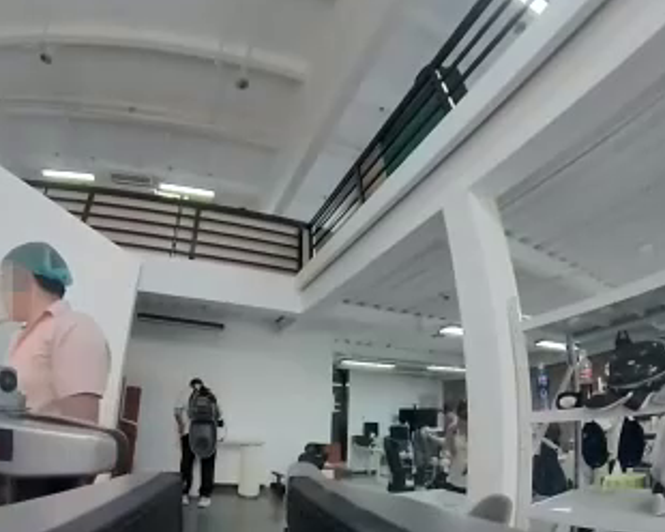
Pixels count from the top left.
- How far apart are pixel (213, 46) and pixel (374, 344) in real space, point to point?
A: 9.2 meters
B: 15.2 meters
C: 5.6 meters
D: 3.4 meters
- C
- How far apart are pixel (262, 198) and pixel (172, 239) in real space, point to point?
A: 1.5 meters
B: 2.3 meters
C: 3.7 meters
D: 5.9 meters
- C
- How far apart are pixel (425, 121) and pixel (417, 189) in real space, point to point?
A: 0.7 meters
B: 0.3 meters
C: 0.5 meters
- A
